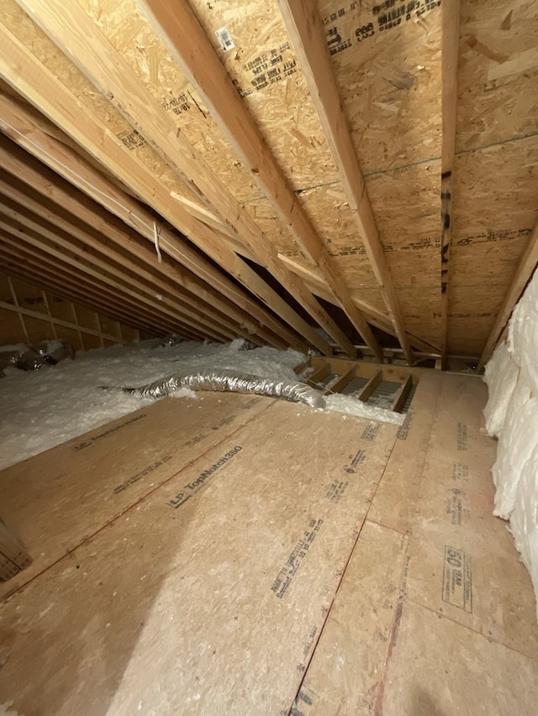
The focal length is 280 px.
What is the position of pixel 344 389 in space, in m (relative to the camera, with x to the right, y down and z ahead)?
(0.99, 0.42, 3.75)

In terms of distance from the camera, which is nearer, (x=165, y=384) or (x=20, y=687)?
(x=20, y=687)

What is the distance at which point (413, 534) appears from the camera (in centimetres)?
134

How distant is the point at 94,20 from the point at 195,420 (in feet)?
7.49

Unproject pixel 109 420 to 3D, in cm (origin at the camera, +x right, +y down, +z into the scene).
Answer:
(-149, 58, 266)

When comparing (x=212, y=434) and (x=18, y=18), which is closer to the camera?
(x=18, y=18)

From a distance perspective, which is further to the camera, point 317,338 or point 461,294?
point 317,338

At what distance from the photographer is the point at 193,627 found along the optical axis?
1036 millimetres

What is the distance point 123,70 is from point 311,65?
2.21 feet

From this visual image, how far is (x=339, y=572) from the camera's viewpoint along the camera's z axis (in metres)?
1.18

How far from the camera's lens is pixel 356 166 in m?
1.27

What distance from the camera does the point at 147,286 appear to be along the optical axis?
3.13m

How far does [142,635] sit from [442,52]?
212 centimetres

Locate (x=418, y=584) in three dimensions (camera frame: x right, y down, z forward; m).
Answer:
(0.59, 0.89, 1.12)

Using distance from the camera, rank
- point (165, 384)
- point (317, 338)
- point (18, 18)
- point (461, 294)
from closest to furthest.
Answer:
point (18, 18)
point (461, 294)
point (165, 384)
point (317, 338)

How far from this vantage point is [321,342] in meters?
3.90

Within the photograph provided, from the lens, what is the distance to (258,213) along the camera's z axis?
172cm

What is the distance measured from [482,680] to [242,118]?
208 cm

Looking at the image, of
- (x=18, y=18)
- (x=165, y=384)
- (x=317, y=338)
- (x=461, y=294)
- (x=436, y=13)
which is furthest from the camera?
(x=317, y=338)

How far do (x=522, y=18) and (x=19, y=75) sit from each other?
1.69 m

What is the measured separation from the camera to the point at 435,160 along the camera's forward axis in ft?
3.93

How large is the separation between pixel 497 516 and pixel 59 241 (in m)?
3.55

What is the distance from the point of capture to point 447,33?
79 centimetres
